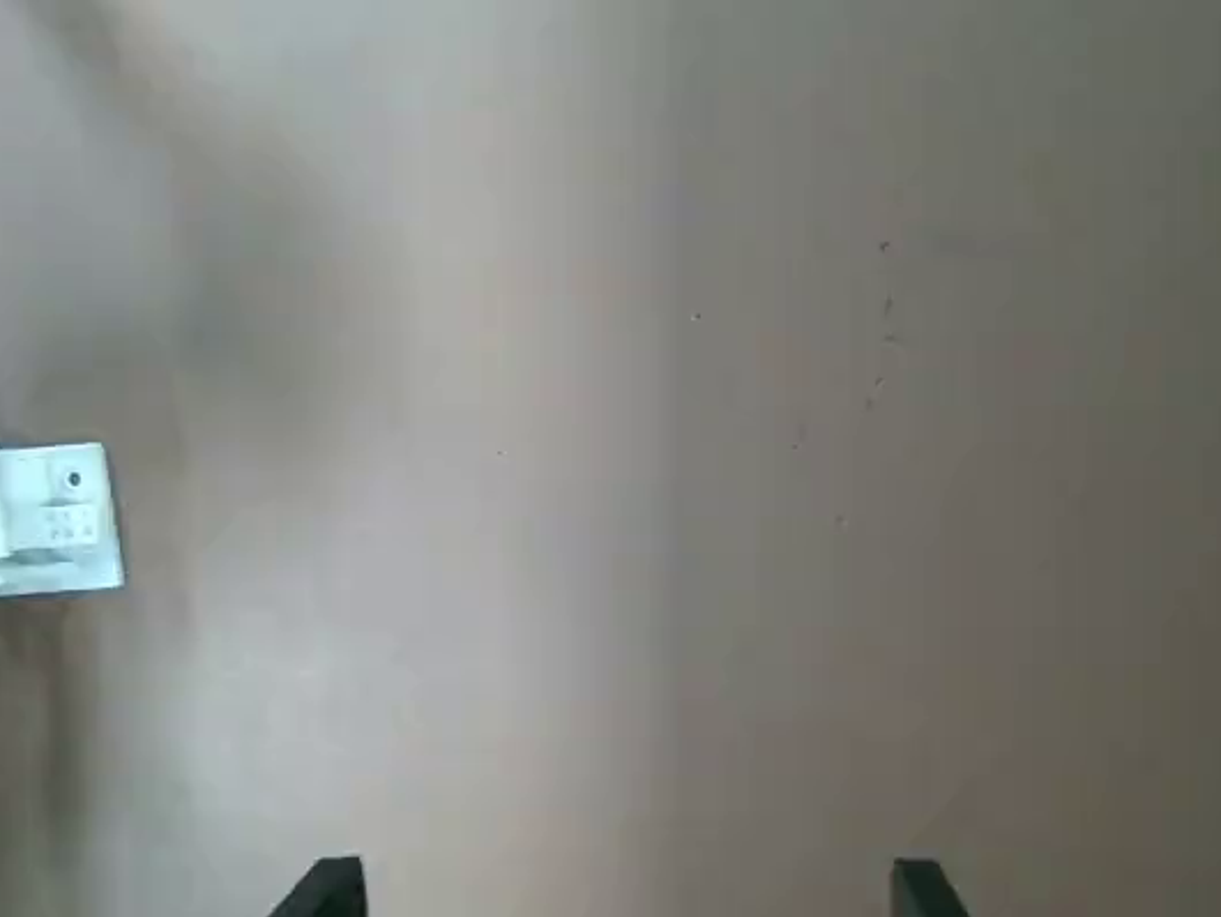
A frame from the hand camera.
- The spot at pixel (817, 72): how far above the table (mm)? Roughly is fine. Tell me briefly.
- It's 0 millimetres up.
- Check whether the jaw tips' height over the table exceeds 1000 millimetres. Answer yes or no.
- no
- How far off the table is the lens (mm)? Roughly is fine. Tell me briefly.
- It's 589 millimetres up.
